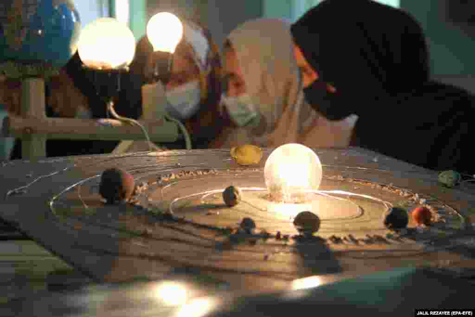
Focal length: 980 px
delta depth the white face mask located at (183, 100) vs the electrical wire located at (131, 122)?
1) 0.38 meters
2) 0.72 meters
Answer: 2) 0.72 meters
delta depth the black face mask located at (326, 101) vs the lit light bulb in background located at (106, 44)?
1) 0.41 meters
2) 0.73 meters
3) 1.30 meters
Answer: 2) 0.73 meters
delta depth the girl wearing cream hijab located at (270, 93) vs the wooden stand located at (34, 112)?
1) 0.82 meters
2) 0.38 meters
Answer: 1) 0.82 meters
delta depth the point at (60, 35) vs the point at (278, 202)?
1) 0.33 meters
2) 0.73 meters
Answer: 1) 0.33 meters
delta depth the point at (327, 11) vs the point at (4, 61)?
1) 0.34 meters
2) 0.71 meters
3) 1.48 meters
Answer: 2) 0.71 meters
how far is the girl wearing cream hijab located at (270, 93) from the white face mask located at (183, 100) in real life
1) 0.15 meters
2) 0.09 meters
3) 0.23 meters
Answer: 3) 0.23 meters
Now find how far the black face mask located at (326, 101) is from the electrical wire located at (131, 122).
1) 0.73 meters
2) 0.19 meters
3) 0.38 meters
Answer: 1) 0.73 meters
